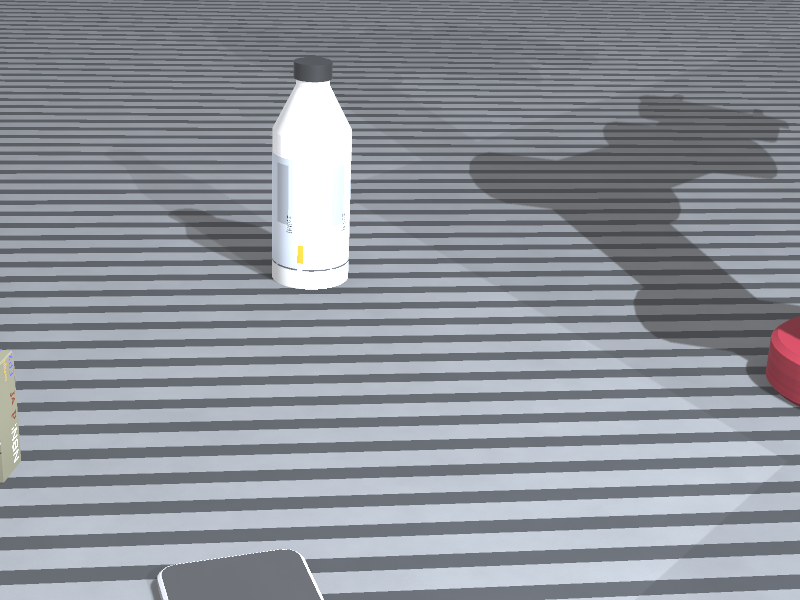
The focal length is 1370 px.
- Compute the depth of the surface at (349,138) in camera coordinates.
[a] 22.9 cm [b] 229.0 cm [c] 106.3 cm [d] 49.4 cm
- c
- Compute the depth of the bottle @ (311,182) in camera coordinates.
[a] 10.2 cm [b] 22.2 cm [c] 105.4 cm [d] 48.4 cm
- c
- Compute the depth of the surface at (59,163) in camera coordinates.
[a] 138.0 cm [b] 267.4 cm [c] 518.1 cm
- a
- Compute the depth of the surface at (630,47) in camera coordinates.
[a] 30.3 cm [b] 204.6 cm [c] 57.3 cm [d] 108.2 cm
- b
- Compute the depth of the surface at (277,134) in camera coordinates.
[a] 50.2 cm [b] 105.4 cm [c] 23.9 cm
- b
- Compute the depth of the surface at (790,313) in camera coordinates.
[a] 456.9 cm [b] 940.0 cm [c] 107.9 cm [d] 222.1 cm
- c
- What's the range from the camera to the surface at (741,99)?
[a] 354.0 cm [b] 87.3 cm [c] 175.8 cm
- c
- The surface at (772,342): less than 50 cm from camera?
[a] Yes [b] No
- b
